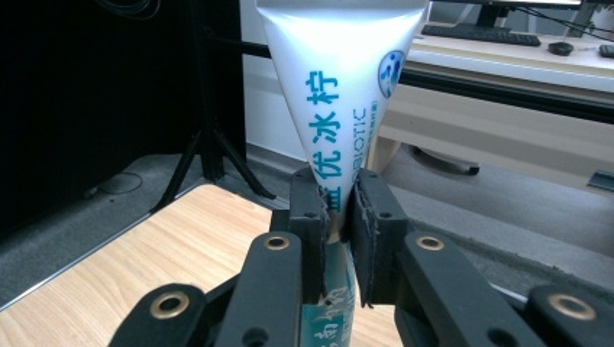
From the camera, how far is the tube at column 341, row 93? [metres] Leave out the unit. 0.08
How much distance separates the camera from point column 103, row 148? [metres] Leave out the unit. 1.35
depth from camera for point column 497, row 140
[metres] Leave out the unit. 1.18
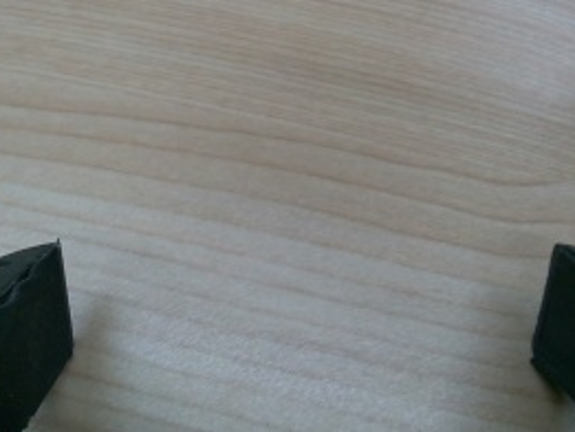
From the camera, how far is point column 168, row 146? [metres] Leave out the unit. 0.12
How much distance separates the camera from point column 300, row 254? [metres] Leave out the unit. 0.11
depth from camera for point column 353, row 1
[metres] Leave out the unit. 0.15
